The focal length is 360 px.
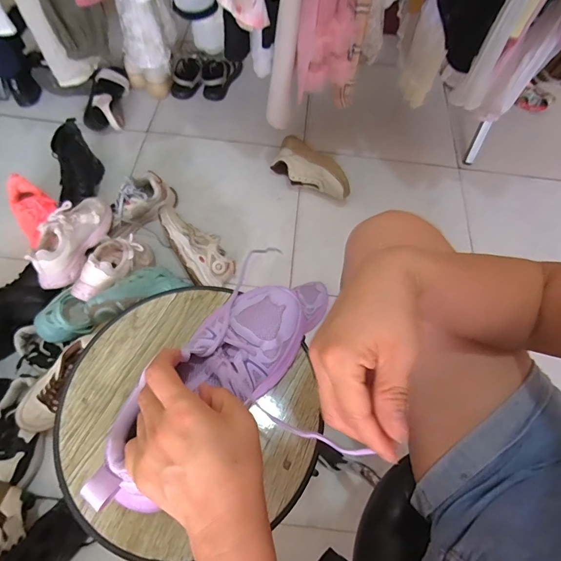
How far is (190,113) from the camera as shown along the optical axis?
3.963 feet

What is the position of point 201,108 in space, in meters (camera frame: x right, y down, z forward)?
(-0.265, -0.575, 1.207)

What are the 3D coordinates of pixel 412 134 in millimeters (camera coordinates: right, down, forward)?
(389, -430, 1068)

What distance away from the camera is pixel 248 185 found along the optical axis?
101.4cm

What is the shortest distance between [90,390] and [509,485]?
0.441 metres

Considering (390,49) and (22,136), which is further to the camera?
(390,49)

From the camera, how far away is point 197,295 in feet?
1.463

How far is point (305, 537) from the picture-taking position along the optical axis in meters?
0.680

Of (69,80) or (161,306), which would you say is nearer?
(161,306)

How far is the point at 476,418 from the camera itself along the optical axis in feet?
1.268

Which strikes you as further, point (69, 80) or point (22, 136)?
point (22, 136)

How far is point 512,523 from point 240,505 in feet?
0.811

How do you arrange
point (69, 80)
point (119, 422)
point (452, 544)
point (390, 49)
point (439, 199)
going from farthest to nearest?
point (390, 49), point (439, 199), point (69, 80), point (452, 544), point (119, 422)

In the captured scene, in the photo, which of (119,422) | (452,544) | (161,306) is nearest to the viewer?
(119,422)

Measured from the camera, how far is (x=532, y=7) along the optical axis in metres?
0.649

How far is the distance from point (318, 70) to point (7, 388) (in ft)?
2.943

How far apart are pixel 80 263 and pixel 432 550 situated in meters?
0.789

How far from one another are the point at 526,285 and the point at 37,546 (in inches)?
30.07

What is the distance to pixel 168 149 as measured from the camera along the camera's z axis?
3.388 ft

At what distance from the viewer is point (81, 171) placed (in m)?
0.925

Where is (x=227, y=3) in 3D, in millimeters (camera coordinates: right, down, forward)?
(-99, -517, 675)

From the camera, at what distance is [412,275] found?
0.847 feet

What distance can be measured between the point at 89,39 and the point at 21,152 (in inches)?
16.75
